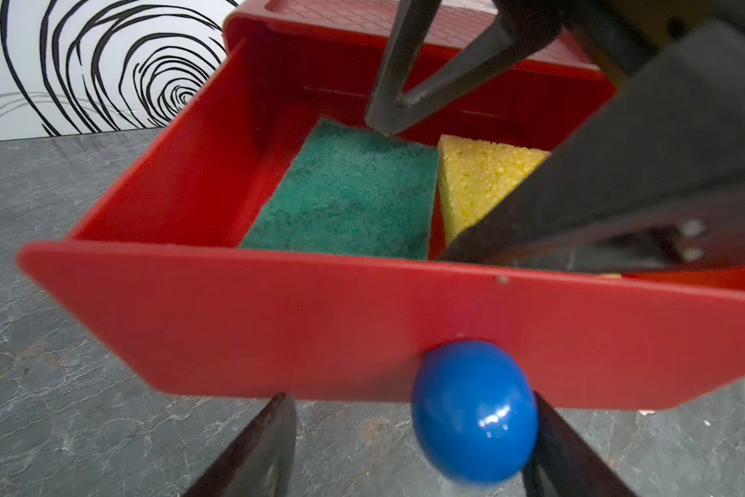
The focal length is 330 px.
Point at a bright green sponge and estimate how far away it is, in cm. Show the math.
Position in the image: (350, 203)
Opposite edges: (280, 183), (433, 203)
Span in pixels = √((433 - 280)² + (203 - 183)²) = 154 px
Real span ≈ 6.8 cm
Distance from the camera = focal length · real span / span in pixels = 330 · 6.8 / 154 = 14.6 cm
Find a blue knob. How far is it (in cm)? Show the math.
Position in the image: (473, 409)
Opposite edges: (411, 412), (536, 412)
Span in pixels = 536 - 411 = 125 px
Real span ≈ 2.9 cm
Distance from the camera = focal length · real span / span in pixels = 330 · 2.9 / 125 = 7.7 cm
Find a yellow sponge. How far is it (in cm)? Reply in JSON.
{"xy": [483, 169], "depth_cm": 15.8}
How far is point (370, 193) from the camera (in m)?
0.148
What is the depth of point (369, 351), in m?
0.087
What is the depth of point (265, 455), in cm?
7.5
